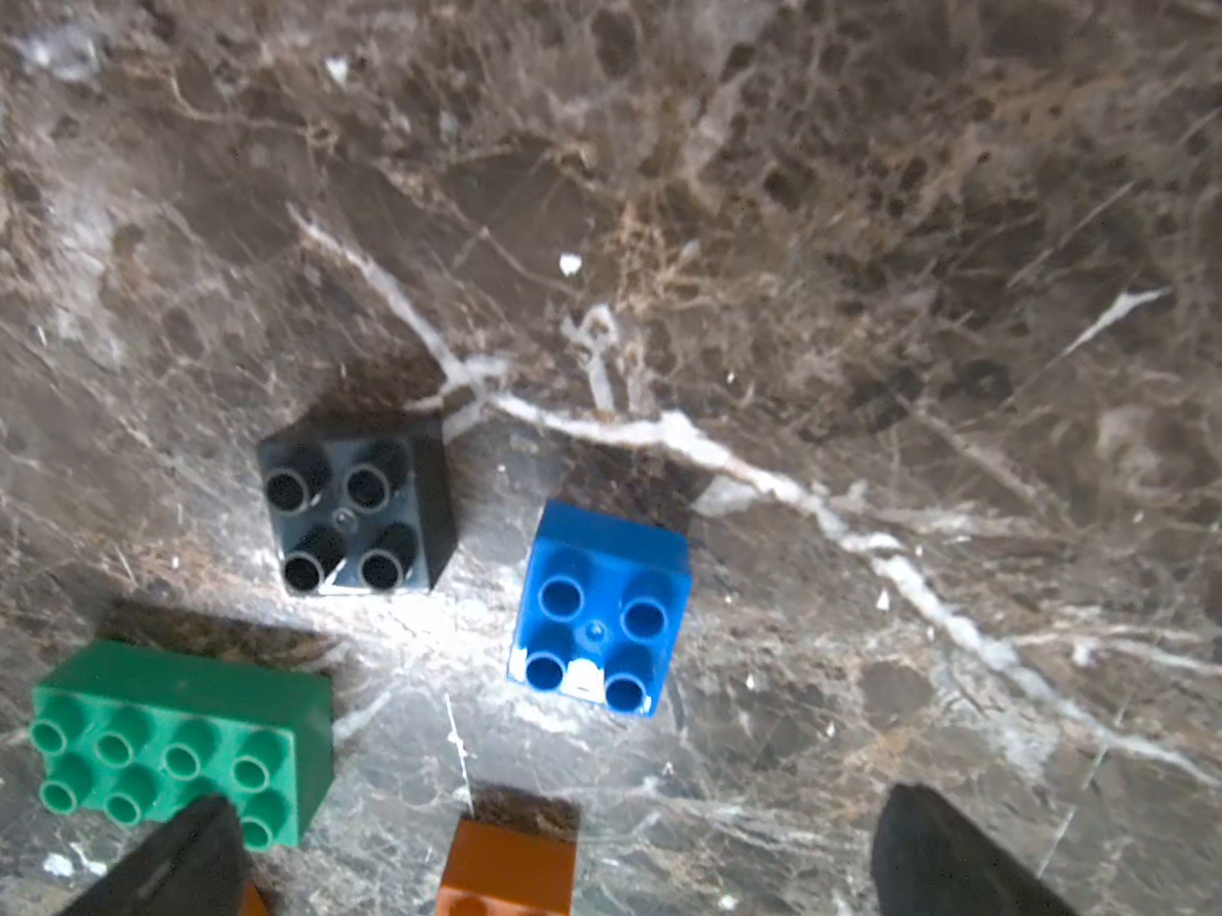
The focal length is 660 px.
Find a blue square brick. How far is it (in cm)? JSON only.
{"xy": [608, 572], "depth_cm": 12.9}
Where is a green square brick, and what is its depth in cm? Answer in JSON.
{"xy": [154, 729], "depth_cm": 15.3}
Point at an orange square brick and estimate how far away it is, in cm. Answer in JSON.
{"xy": [502, 906], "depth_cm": 15.7}
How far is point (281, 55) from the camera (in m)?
0.126
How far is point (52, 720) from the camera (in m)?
0.150
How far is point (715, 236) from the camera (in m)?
0.127
